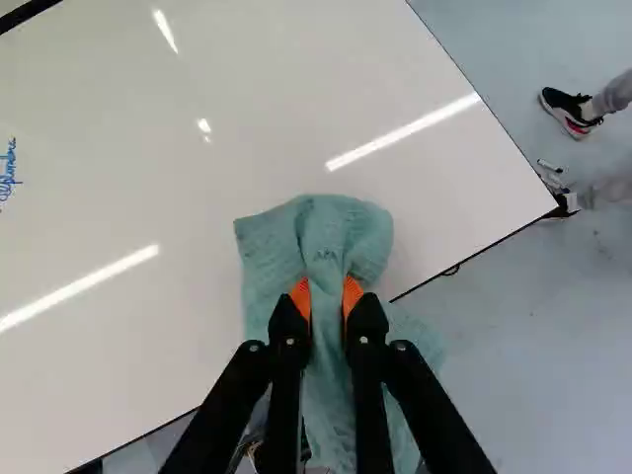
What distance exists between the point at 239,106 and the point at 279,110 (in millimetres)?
50

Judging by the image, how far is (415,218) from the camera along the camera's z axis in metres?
0.258

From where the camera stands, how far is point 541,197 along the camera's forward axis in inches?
10.24

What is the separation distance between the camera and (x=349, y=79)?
0.289m

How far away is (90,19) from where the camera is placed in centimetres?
30.8

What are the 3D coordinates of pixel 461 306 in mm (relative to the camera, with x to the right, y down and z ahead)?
(579, 258, 999)

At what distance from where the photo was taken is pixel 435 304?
39.40 inches

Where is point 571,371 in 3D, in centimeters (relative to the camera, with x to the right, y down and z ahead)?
(103.0, 52.8, 95.2)

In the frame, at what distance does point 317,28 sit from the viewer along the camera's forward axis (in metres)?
0.302

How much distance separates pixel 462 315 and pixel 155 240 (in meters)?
1.104

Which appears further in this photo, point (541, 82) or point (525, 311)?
point (541, 82)

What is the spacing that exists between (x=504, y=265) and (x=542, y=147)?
640 millimetres

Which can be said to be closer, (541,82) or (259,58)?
(259,58)

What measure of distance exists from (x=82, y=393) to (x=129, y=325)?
7.4 centimetres

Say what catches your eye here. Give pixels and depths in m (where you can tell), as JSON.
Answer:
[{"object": "soft blue-green cloth towel", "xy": [322, 226]}, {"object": "white rectangular tabletop", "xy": [197, 218], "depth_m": 0.259}]

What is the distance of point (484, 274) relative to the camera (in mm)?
1021

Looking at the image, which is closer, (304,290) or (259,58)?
(304,290)

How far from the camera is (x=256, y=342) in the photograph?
0.129m
